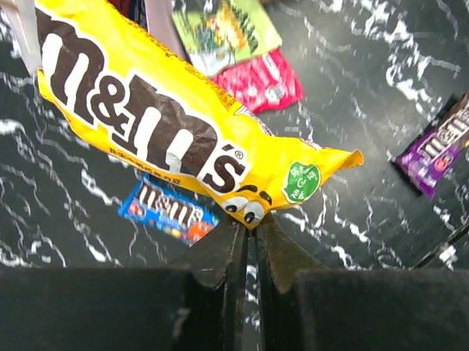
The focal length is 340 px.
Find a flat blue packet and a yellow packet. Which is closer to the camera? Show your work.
Flat blue packet: at (166, 211), depth ~ 38.7 cm
Yellow packet: at (149, 117), depth ~ 9.5 cm
Depths: 9.5 < 38.7
Closer to the camera: yellow packet
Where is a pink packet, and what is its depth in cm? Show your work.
Position in the image: (263, 83)
Endpoints: (248, 60), (267, 110)
Span in the image = sqrt((267 - 248)**2 + (110 - 60)**2) = 53 px
Actual span ~ 6.2 cm
Depth = focal length * actual span / span in the image = 340 * 6.2 / 53 = 39.8 cm
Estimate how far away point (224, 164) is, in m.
0.099
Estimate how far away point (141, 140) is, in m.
0.099
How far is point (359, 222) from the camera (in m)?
0.425
